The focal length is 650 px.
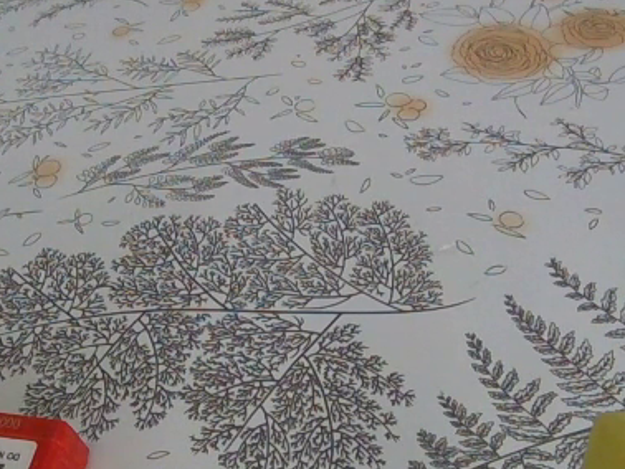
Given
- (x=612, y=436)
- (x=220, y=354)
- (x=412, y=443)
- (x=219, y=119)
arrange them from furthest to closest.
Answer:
(x=219, y=119) > (x=220, y=354) > (x=412, y=443) > (x=612, y=436)

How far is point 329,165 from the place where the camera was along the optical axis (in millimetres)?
239

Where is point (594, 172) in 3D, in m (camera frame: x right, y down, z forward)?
(0.095, -0.021, 0.227)

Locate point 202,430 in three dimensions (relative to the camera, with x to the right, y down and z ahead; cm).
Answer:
(-3.0, 5.4, 17.7)

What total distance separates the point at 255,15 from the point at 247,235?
0.460 feet

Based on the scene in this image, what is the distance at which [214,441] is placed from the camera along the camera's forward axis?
0.572 feet

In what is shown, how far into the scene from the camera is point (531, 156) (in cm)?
23.5

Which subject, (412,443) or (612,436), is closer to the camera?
(612,436)

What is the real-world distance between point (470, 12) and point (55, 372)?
232mm

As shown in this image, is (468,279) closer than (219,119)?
Yes

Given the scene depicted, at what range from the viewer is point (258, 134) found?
10.02 inches

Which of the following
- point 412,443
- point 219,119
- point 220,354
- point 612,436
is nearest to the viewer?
point 612,436

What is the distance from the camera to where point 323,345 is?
19.1 centimetres

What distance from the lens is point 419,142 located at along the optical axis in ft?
0.798

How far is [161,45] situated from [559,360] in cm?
22.3

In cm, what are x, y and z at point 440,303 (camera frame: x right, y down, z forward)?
(3.8, 2.0, 19.8)

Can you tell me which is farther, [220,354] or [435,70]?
[435,70]

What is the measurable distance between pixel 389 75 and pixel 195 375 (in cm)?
15.2

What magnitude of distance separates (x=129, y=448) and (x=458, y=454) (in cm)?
8.7

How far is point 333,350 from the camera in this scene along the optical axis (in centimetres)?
19.0

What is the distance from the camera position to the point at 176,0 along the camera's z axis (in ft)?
1.076

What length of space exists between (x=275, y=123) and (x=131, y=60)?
89 mm

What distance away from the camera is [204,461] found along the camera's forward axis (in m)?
0.171
